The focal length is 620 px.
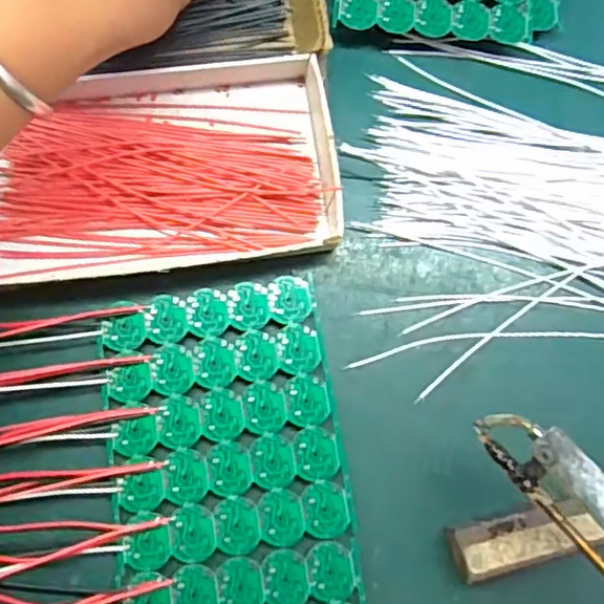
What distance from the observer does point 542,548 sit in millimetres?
265

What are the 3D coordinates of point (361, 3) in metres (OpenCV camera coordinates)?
(0.029, -0.146, 0.294)

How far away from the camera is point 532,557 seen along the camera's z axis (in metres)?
0.265

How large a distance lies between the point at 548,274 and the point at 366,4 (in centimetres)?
15.6

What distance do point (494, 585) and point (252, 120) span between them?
0.231m

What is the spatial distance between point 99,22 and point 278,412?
0.170 meters

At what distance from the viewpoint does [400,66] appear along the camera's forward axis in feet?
1.017

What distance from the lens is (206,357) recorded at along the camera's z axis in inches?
10.73

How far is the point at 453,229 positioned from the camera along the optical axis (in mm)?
297

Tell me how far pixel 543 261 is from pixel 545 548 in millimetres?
122

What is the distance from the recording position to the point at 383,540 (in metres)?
0.276

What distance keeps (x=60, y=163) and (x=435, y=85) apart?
18.9 cm

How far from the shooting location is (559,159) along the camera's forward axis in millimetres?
304

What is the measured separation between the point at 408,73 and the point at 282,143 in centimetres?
7.8

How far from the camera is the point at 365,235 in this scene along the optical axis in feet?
0.966

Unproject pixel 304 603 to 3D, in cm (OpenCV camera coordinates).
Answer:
(0.0, 12.0, 26.2)

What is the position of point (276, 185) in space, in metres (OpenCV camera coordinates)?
(-0.012, -0.054, 0.282)

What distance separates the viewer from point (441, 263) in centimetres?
29.6

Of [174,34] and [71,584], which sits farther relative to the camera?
[174,34]
